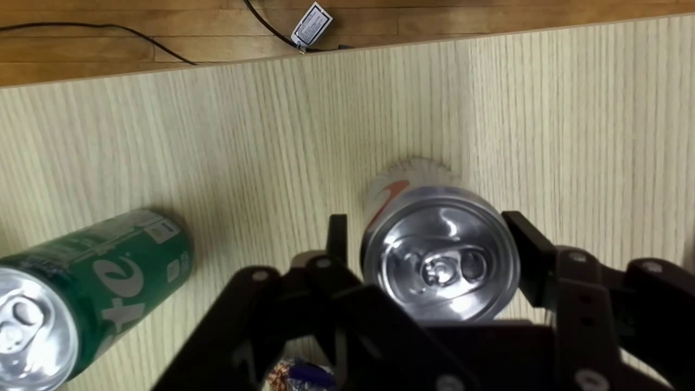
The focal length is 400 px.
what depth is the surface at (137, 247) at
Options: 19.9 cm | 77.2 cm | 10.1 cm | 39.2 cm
19.9 cm
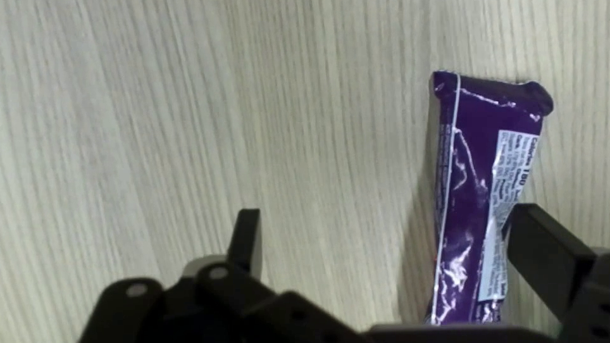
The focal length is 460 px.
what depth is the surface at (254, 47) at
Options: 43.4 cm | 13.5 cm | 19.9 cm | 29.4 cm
19.9 cm
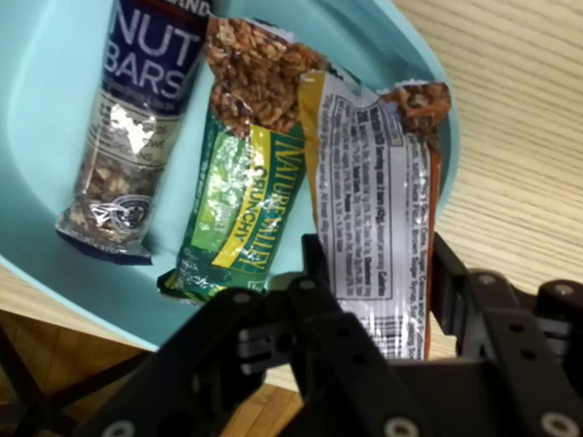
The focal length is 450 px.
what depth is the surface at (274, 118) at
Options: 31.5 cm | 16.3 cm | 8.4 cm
16.3 cm
